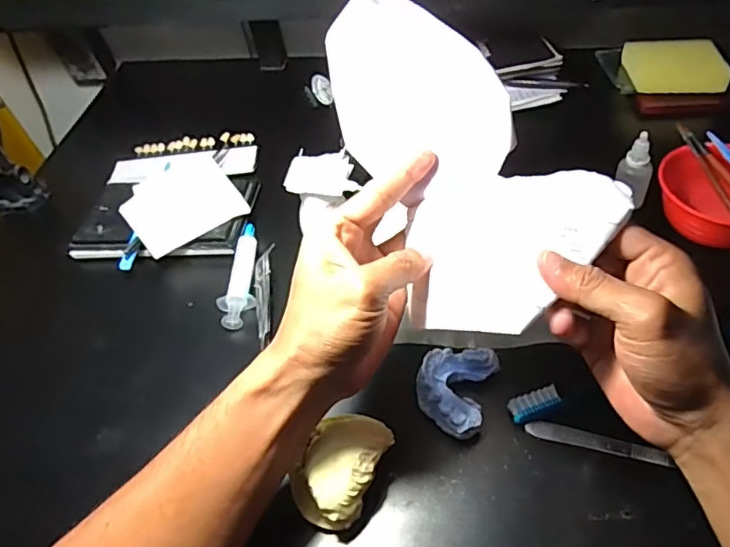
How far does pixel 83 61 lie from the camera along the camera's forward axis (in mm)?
762

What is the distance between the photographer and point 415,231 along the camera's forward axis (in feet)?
1.154

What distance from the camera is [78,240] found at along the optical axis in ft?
1.768

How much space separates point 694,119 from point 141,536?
0.660m

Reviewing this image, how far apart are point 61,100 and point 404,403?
0.705 meters

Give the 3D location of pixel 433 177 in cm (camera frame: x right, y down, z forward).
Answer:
(4.6, -6.2, 35.0)

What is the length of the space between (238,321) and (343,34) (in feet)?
0.773

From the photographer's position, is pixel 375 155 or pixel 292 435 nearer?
pixel 292 435

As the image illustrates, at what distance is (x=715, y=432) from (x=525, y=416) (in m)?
0.134

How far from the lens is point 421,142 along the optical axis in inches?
13.91

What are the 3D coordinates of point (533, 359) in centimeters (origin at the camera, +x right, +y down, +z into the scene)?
(12.9, 6.5, 40.1)

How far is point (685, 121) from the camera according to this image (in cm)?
60.2

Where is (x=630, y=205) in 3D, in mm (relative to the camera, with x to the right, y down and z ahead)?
(148, -38, 287)

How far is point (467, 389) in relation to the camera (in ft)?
1.320

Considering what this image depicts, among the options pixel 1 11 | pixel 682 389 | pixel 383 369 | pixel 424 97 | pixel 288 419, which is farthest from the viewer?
pixel 1 11

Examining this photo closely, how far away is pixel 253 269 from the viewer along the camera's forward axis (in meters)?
0.498

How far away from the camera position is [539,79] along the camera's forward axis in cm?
62.7

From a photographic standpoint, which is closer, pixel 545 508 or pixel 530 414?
pixel 545 508

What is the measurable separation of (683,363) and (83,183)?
2.032 feet

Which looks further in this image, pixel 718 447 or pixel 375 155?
pixel 375 155

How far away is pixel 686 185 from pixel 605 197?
23.3cm

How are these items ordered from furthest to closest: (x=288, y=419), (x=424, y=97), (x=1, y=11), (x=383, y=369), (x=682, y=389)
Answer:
(x=1, y=11) > (x=383, y=369) > (x=424, y=97) > (x=288, y=419) > (x=682, y=389)

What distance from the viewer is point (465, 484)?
13.73 inches
